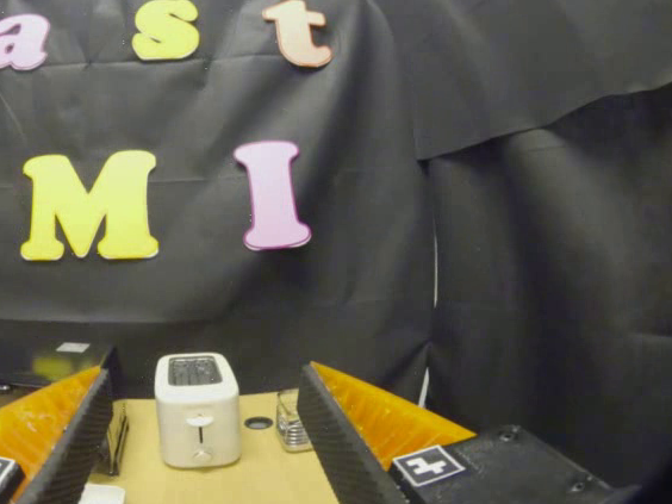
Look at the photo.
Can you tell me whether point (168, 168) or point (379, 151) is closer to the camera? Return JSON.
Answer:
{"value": "point (168, 168)"}
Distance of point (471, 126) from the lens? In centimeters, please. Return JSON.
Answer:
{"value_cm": 85.4}
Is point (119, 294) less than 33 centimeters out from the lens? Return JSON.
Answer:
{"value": false}
